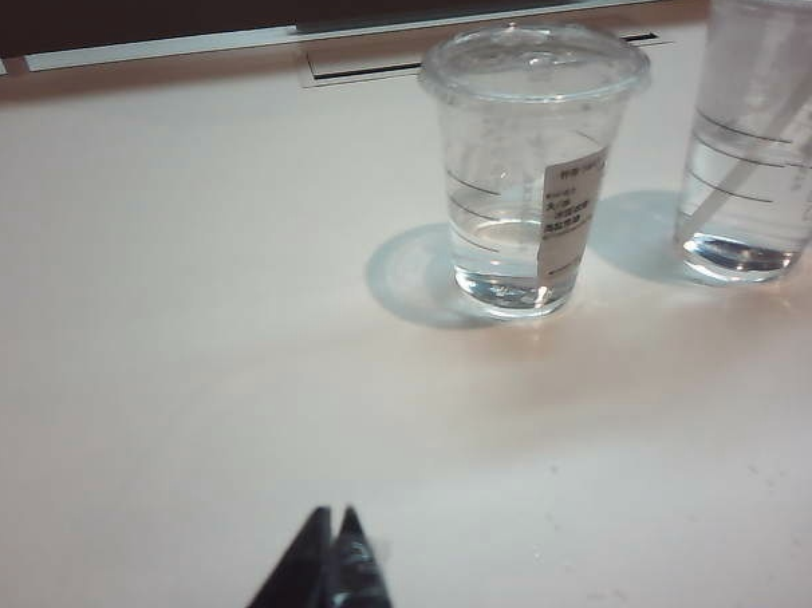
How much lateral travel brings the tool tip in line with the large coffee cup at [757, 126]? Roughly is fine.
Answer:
Taken left-right from the claw, the large coffee cup at [757, 126] is located 17 centimeters to the right.
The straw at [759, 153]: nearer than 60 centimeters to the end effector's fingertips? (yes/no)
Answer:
Yes
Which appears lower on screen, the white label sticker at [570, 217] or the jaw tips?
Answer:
In the photo, the jaw tips appear lower than the white label sticker at [570, 217].
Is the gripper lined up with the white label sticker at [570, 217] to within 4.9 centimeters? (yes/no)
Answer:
No
